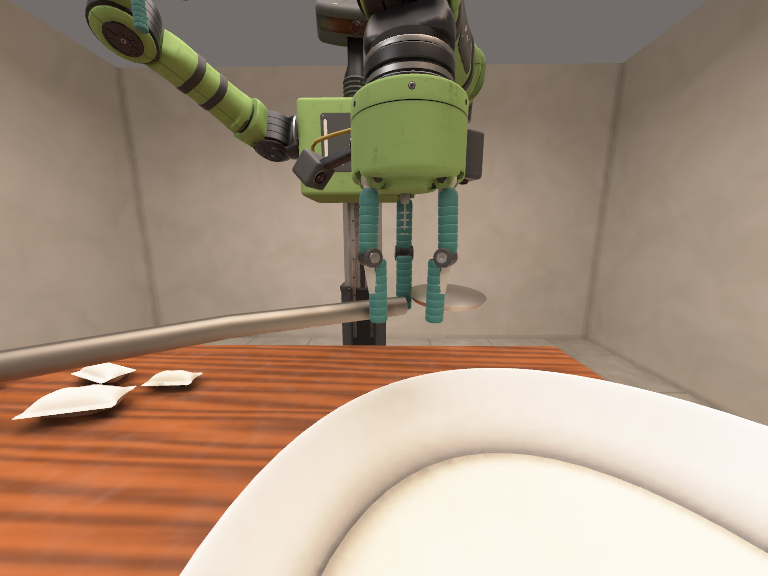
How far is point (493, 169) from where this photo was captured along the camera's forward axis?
2.587 metres

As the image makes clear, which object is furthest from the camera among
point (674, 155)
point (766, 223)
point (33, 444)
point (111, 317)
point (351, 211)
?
point (111, 317)

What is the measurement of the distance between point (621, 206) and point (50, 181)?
4.429m

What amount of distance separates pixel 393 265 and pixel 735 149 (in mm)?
2327

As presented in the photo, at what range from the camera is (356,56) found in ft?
2.252

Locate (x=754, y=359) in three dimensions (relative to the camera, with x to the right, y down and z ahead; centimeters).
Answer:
(203.8, 39.3, 154.4)

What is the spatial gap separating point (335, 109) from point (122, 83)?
319.3cm

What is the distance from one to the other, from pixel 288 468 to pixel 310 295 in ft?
8.906

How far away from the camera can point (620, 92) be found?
95.97 inches

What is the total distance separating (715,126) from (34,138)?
4401 mm

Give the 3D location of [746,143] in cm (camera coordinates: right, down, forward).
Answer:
(204.0, -81.3, 158.0)

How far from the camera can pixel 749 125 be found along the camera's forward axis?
1567mm

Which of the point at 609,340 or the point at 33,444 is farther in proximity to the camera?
the point at 609,340

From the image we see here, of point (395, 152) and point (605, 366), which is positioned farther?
point (605, 366)

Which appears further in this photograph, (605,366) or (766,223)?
(605,366)

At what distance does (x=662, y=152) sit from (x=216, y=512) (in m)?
3.099

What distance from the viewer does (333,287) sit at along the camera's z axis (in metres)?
2.811

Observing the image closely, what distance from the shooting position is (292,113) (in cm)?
252.4

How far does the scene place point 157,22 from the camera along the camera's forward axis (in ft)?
1.581

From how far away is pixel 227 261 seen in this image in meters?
2.778

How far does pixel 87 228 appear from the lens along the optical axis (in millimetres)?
2228

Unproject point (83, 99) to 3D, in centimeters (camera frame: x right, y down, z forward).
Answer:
(-235.1, -147.5, 219.7)

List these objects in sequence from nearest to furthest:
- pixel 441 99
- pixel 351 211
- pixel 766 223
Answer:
1. pixel 441 99
2. pixel 351 211
3. pixel 766 223
